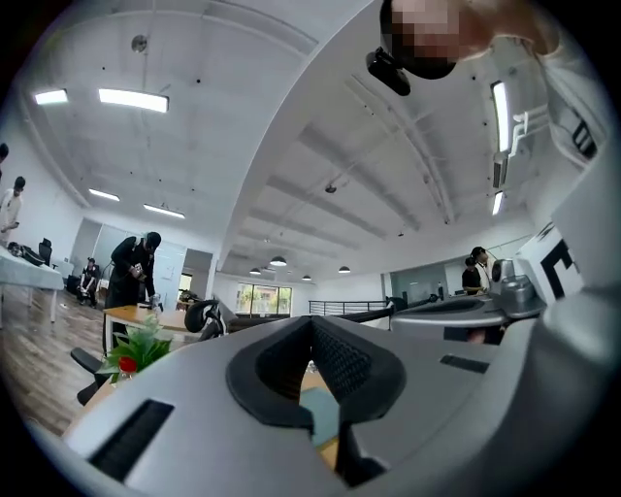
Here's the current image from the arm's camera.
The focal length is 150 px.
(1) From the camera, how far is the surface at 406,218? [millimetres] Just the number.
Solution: 4277
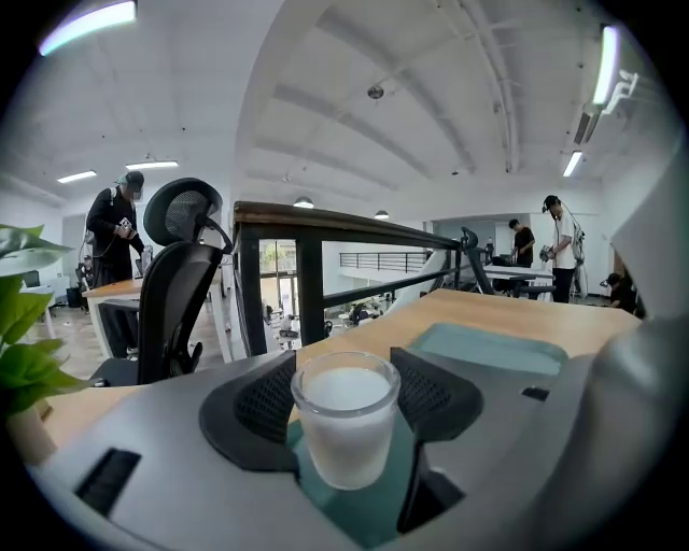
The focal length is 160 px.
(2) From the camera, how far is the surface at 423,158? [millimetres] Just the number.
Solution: 3956
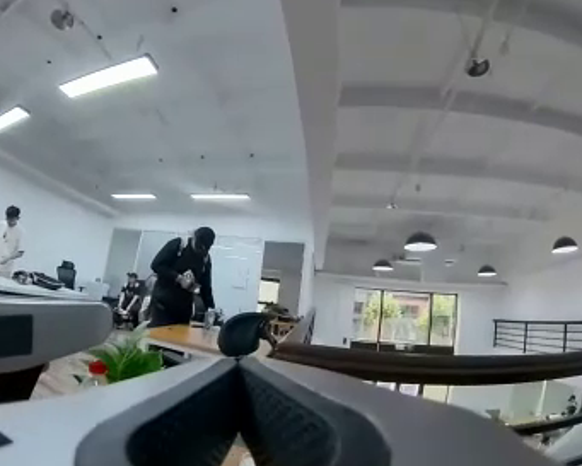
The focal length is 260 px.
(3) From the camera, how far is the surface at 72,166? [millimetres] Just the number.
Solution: 4916
